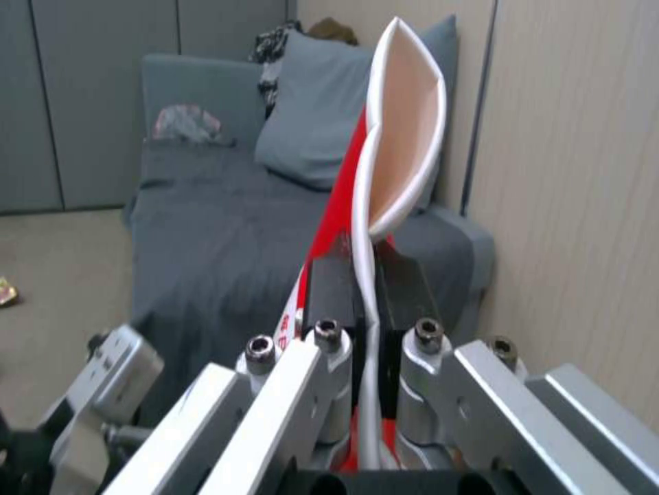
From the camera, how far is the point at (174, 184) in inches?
roughly 34.0 inches
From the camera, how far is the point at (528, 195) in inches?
roughly 28.1 inches
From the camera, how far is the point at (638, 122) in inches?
roughly 21.1 inches
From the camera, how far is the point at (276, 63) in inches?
roughly 59.9 inches
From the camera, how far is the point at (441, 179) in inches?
roughly 36.1 inches
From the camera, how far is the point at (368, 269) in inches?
roughly 4.5 inches
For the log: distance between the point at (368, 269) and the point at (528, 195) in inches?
roughly 29.0 inches
